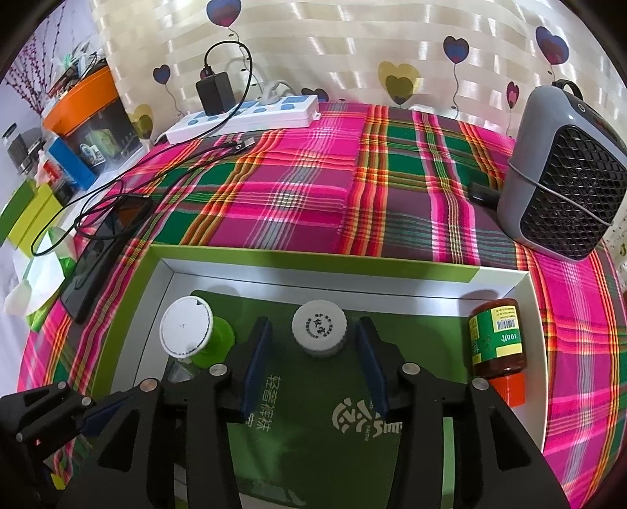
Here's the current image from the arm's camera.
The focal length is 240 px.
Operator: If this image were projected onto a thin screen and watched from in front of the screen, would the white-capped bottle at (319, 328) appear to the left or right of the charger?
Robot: Right.
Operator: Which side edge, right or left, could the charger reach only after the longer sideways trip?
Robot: Right.
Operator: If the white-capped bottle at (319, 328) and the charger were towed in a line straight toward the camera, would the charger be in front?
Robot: No.
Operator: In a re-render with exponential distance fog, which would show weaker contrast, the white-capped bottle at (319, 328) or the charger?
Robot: The charger.
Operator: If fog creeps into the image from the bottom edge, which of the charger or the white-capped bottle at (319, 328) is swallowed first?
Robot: The white-capped bottle.
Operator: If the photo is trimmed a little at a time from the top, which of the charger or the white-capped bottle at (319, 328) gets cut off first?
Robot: The charger.
